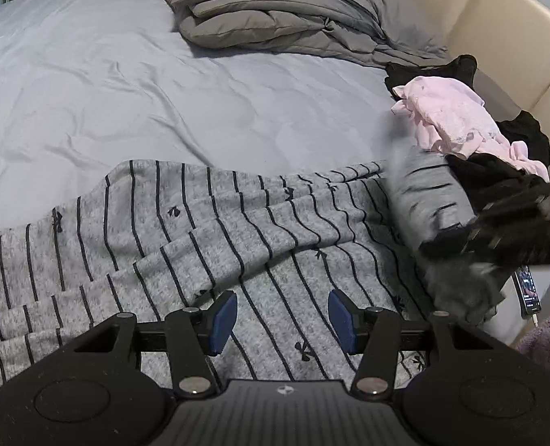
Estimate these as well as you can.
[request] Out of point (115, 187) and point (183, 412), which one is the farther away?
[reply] Point (115, 187) is the farther one.
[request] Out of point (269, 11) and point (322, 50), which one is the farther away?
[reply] Point (322, 50) is the farther one.
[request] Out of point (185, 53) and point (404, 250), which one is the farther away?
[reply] Point (185, 53) is the farther one.
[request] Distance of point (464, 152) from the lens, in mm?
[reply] The depth is 457mm.
